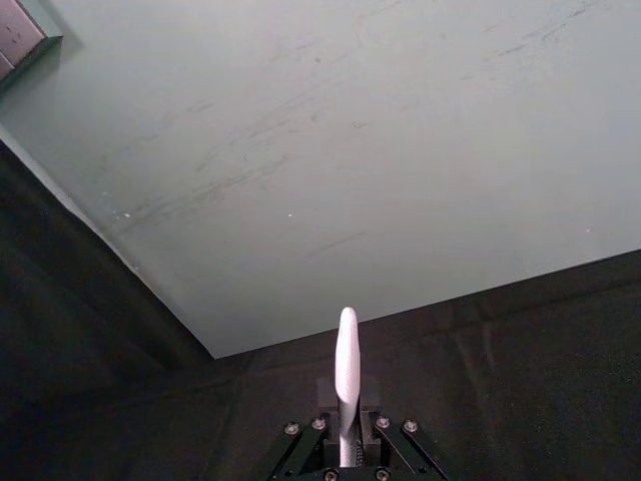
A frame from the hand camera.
Input: i need the depth for the spoon at (346, 361)
Give it in millimeters.
Output: About 153 millimeters
Input: Report the depth value at the surface at (411, 294). Give it in millimeters.
Output: About 801 millimeters
Input: Depth check: is the surface at (66, 46) in front of the surface at (496, 418) from the camera's point of view?
Output: No
Input: what is distance of the surface at (407, 150) to the camera
Give it in millimeters.
Output: About 641 millimeters
